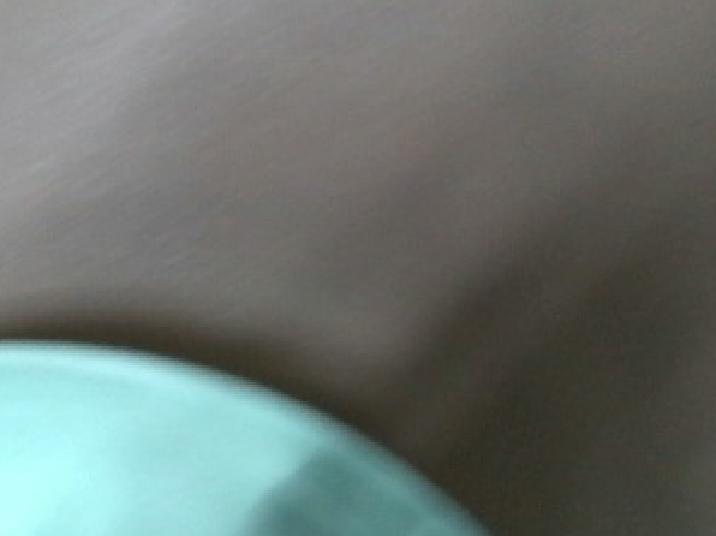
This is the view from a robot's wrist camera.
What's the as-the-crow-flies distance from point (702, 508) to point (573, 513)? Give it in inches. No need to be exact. 1
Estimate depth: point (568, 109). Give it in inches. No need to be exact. 6
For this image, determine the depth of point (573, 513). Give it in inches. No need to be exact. 7
